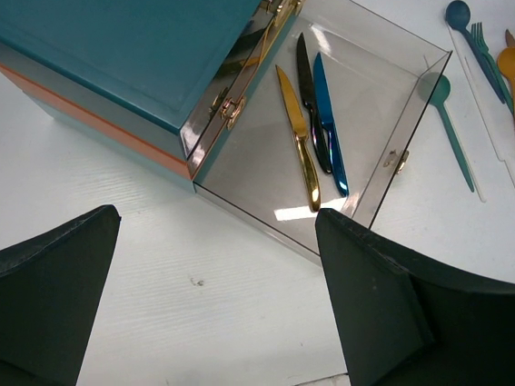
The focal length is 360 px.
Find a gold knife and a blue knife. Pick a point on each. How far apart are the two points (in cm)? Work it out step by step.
Gold knife: at (292, 106), depth ≈ 49.6 cm
Blue knife: at (321, 86), depth ≈ 50.6 cm
Gap across the image ≈ 5.2 cm
Depth gap = 50.6 − 49.6 = 1.0 cm
Total distance = √(gap across the image² + depth gap²) = √(5.2² + 1.0²) = 5.3 cm
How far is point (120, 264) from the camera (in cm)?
44.4
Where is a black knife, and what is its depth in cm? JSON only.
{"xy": [304, 74], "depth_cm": 51.1}
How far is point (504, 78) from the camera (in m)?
0.529
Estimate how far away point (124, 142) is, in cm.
37.3
